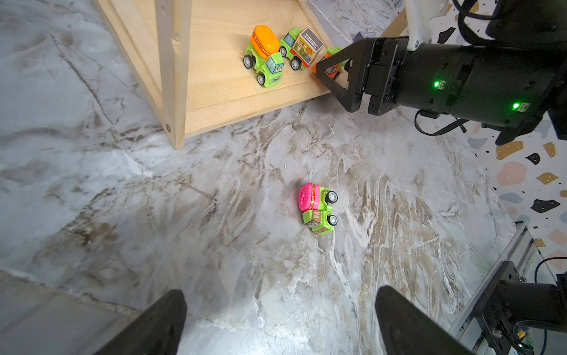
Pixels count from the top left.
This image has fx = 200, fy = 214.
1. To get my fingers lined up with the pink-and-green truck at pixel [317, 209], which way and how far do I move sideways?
0.040 m right, approximately.
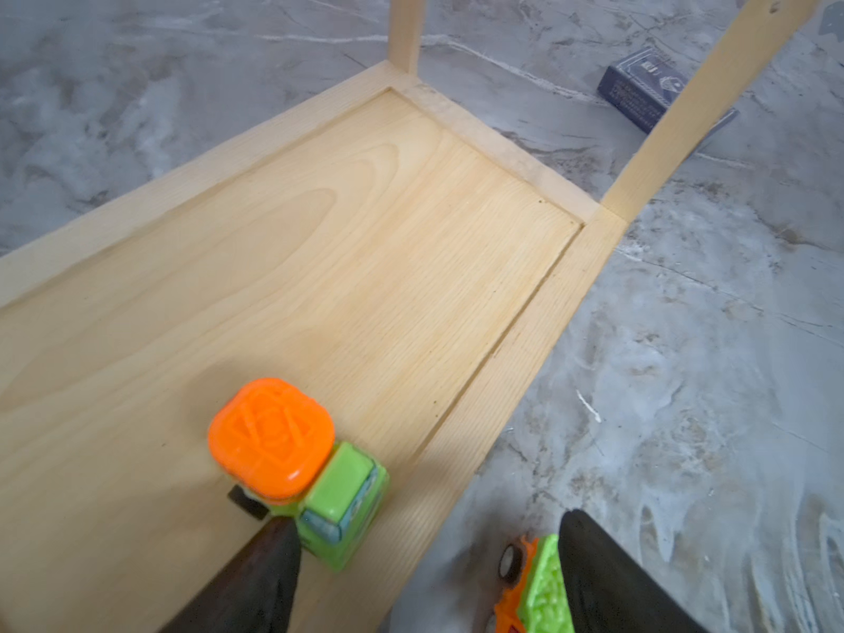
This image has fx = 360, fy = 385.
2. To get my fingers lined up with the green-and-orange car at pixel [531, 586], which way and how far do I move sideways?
0.035 m right, approximately.
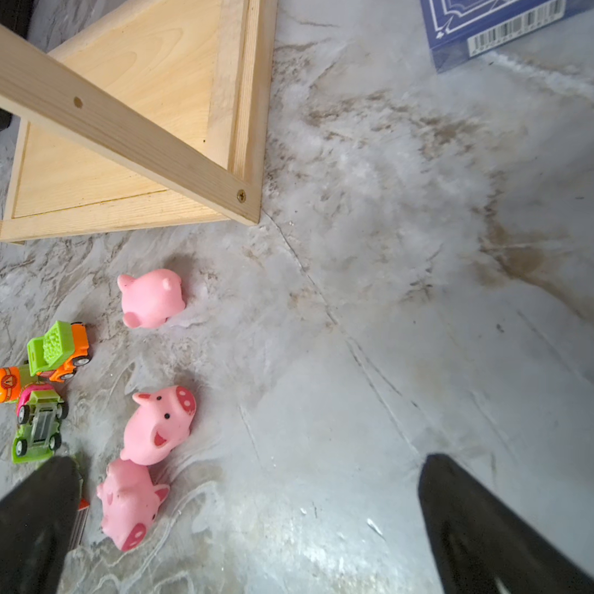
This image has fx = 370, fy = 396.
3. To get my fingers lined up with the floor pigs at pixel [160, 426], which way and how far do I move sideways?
0.051 m left, approximately.
